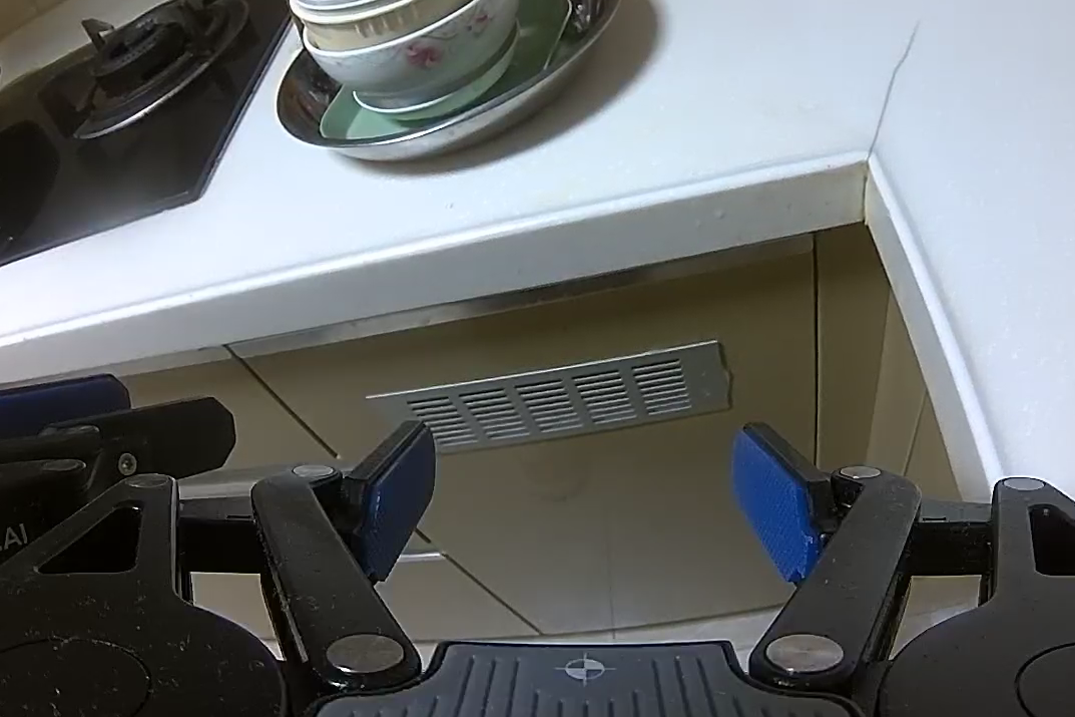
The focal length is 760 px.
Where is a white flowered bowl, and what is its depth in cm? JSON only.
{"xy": [415, 68], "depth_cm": 35.6}
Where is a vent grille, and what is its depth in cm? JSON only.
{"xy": [682, 380], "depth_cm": 46.4}
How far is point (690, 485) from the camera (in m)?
0.57
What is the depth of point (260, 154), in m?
0.45
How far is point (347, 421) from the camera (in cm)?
49.6
